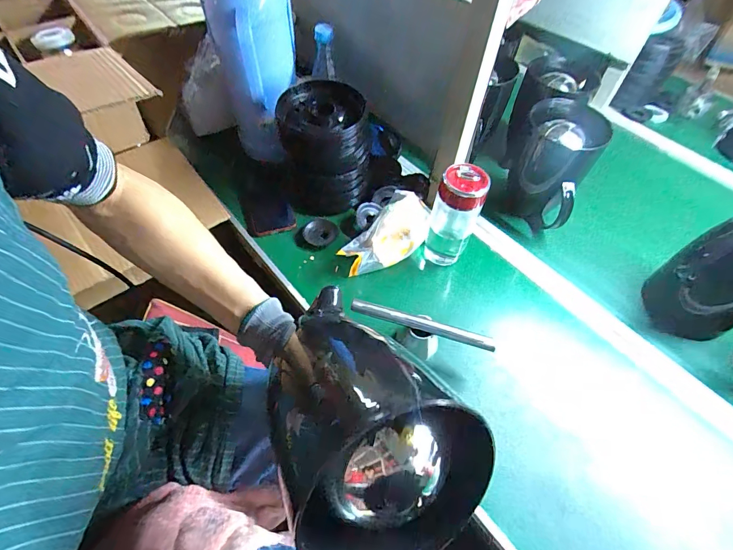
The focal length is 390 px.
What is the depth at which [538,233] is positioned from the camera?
0.73m

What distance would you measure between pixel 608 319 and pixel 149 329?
0.68 meters

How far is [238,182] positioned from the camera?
0.91m

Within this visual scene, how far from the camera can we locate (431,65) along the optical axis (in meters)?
0.76

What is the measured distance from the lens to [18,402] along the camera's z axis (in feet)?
0.71

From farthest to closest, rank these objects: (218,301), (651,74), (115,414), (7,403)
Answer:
1. (651,74)
2. (218,301)
3. (115,414)
4. (7,403)

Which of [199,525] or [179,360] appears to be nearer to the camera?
[199,525]

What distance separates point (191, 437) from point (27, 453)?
0.723 feet

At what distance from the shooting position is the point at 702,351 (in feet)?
2.03

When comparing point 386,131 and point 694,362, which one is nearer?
point 694,362

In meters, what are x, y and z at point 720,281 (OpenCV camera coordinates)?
(0.527, 0.010, 0.580)

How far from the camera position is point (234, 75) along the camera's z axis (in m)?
0.69

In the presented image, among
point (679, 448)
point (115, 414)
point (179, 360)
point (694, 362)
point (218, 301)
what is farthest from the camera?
point (694, 362)

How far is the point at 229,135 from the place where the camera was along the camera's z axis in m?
0.83

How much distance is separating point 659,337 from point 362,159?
23.20 inches

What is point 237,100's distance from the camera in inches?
29.18

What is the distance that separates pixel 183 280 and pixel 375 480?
10.49 inches

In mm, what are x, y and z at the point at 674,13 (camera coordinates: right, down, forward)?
(897, -760, 1133)

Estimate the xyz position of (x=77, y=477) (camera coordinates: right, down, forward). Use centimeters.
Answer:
(-20.0, 14.0, 26.9)

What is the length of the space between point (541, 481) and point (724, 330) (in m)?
0.39

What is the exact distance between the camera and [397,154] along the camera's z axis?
0.80 meters

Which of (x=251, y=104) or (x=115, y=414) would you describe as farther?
(x=251, y=104)

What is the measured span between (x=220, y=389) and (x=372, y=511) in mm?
249
